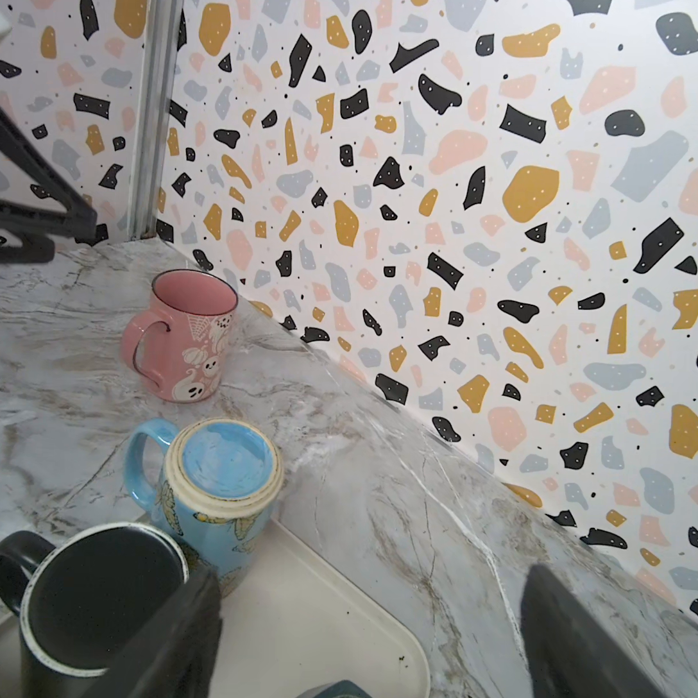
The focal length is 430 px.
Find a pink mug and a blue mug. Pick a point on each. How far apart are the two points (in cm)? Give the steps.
Pink mug: at (183, 328), depth ~ 43.7 cm
Blue mug: at (208, 504), depth ~ 28.2 cm
Difference in the image plane ~ 14.0 cm
Depth difference = 43.7 - 28.2 = 15.5 cm
Distance = sqrt(difference in the image plane**2 + depth difference**2) = sqrt(14.0**2 + 15.5**2) = 20.9 cm
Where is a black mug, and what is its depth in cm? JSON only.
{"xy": [84, 593], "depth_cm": 23.5}
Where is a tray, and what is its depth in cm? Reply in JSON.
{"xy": [306, 630], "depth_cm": 35.5}
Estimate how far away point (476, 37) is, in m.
0.49
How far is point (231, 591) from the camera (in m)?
0.35
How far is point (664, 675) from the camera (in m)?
0.46
